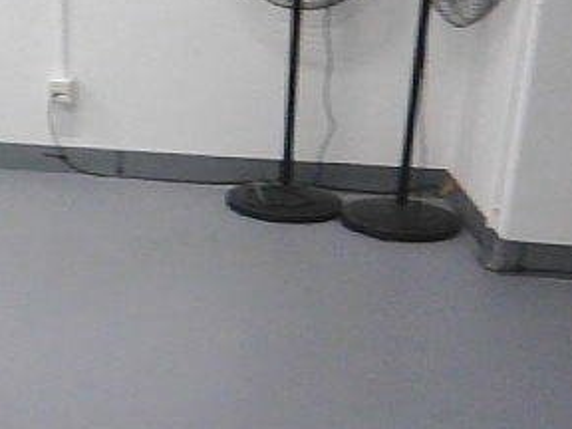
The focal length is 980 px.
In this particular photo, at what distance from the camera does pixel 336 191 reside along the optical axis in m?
3.591

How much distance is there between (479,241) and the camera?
312.2cm

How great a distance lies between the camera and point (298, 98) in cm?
352.3

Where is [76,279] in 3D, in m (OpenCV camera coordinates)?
(-0.572, 0.176, 2.646)

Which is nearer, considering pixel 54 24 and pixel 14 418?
pixel 14 418

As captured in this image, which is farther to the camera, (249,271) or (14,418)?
(249,271)

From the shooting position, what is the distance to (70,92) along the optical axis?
3521mm

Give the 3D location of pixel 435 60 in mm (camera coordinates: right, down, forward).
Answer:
(517, -531, 3463)

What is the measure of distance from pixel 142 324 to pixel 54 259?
505 mm

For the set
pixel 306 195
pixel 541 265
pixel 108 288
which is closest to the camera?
pixel 108 288

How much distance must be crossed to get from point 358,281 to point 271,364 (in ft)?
2.057

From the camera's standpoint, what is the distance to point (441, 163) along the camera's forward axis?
11.762 ft

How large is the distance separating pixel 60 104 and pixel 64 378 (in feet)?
5.541

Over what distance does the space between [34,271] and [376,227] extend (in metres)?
1.107

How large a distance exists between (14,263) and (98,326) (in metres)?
0.497

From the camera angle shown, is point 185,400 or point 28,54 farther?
point 28,54

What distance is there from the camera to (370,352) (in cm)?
233.7

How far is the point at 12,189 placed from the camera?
3.358m

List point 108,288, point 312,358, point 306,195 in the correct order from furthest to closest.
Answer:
point 306,195
point 108,288
point 312,358

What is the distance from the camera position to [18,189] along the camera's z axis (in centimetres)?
336.4

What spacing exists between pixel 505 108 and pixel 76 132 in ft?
5.089

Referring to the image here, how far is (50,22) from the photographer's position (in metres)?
3.473

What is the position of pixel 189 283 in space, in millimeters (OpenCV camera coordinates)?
(-266, 189, 2677)
